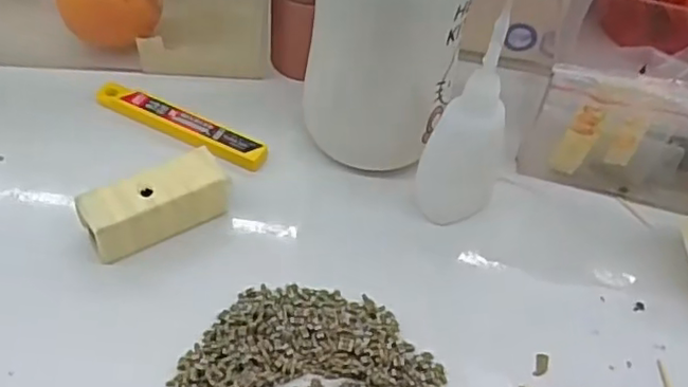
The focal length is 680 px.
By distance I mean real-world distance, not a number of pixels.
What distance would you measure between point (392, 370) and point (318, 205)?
10.2 centimetres

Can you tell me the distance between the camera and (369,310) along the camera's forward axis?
1.000 feet

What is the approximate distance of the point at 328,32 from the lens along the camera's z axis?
324 millimetres

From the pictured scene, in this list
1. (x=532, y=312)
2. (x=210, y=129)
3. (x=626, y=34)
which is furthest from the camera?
(x=626, y=34)

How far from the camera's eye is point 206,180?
1.044 ft

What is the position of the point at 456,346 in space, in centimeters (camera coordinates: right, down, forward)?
(5.0, 6.8, 30.0)

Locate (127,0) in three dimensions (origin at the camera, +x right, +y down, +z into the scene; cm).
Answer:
(-12.0, -10.7, 37.6)

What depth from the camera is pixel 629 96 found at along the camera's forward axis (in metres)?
0.320

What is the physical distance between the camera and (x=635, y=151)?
348 millimetres

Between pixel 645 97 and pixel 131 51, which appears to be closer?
pixel 645 97

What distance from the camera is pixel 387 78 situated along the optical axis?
1.068ft

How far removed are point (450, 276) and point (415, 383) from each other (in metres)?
0.061

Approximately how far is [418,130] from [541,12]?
0.132 meters

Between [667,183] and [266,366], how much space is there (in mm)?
233

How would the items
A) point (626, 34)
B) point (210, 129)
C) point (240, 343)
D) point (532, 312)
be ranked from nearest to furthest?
point (240, 343)
point (532, 312)
point (210, 129)
point (626, 34)

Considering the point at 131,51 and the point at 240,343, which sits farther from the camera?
the point at 131,51

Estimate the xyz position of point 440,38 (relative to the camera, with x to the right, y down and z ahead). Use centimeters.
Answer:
(4.4, -7.0, 30.5)

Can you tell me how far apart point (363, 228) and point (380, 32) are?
0.098m

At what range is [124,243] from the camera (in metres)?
0.305

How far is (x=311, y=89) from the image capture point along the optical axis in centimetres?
35.4

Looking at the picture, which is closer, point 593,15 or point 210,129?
point 210,129

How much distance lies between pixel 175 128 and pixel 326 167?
8.4 centimetres

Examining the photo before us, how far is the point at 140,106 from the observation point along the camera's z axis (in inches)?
14.70
